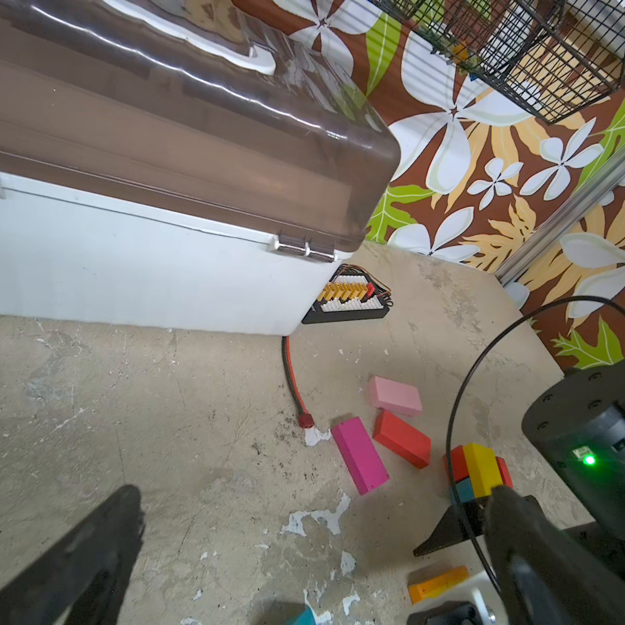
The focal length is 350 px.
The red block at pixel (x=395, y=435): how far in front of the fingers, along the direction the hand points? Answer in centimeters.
Approx. 20.2 centimeters.
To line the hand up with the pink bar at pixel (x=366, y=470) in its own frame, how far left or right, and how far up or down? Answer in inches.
2.0 inches to the right, 7.0 inches down.
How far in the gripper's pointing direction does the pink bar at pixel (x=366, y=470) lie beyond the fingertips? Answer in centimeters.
Approx. 16.1 centimeters.
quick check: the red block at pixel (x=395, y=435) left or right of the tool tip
Right.
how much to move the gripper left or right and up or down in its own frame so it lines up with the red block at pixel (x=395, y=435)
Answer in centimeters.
8.5 centimeters to the right, 17.9 centimeters down.
